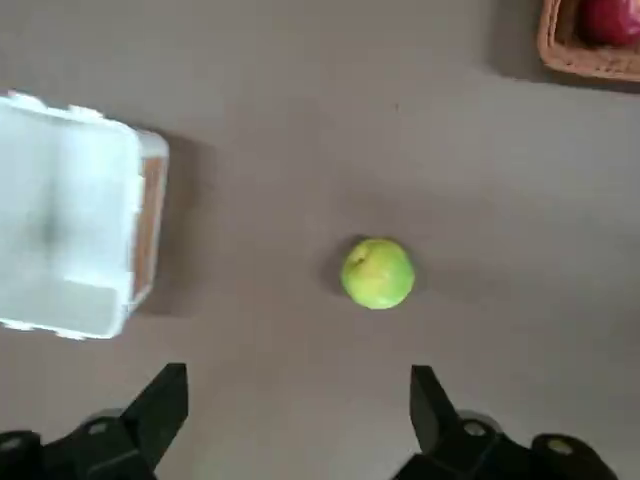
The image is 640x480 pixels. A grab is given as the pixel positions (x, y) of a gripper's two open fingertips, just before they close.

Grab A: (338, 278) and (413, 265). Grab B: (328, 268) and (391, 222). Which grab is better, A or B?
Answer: A

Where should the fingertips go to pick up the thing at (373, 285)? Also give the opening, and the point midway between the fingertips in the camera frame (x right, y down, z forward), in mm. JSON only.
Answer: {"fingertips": [[341, 289], [410, 254]], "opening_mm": 90, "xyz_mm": [64, 32, 459]}

